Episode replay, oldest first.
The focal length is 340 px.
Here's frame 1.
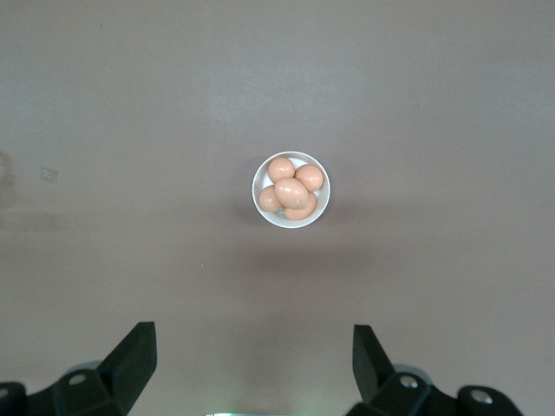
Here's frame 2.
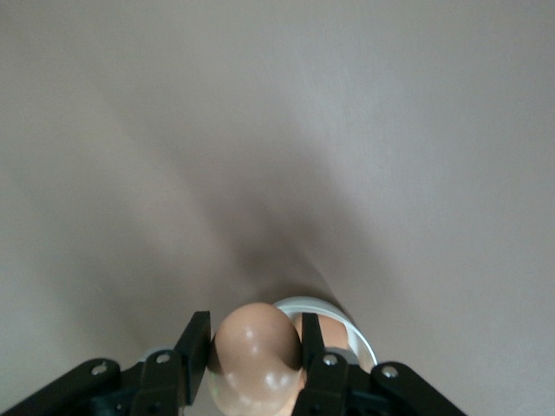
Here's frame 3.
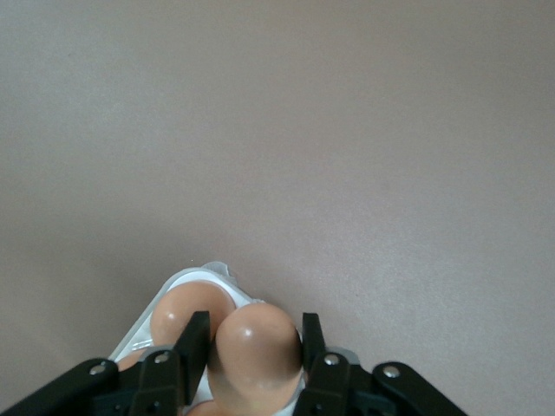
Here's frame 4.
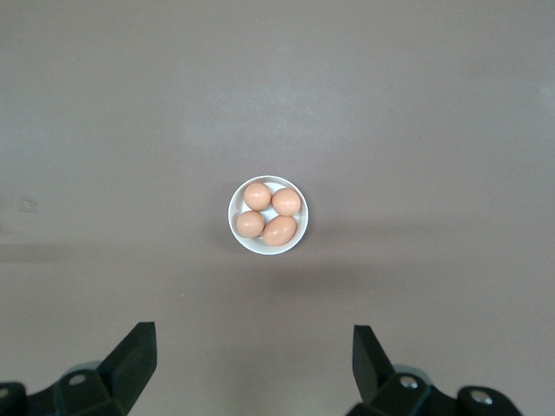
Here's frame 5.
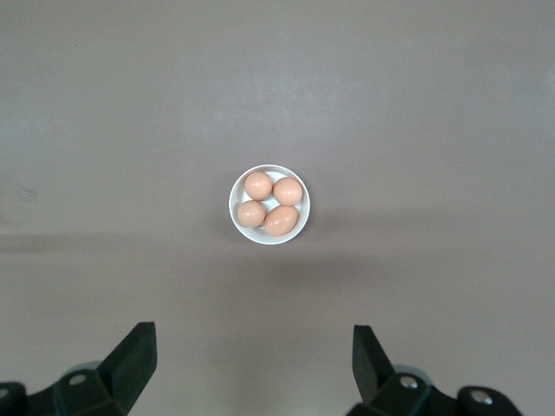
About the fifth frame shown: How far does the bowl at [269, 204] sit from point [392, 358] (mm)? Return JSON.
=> {"value_mm": 334}
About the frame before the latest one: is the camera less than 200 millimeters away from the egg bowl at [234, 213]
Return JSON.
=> {"value": false}
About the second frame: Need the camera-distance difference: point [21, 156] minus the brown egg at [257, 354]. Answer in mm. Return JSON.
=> {"value_mm": 180}
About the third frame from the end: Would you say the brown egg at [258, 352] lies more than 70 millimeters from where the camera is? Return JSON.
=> {"value": true}
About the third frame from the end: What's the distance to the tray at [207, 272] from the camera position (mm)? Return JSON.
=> {"value_mm": 204}
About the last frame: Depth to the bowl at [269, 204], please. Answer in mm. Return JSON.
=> {"value_mm": 516}
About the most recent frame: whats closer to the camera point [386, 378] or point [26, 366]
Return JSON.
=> {"value": "point [386, 378]"}
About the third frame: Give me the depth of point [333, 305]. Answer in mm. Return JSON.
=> {"value_mm": 220}
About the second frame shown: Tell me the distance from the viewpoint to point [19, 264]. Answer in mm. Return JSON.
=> {"value_mm": 336}
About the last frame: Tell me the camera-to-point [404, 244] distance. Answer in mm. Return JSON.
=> {"value_mm": 534}
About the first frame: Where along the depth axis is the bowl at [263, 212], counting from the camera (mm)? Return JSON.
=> {"value_mm": 531}
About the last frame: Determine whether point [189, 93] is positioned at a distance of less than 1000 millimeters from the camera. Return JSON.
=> {"value": true}
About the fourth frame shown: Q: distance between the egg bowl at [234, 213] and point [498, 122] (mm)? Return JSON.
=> {"value_mm": 424}
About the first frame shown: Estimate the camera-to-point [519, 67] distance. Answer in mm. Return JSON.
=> {"value_mm": 510}
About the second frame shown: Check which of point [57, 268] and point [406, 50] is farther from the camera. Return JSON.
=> {"value": "point [57, 268]"}
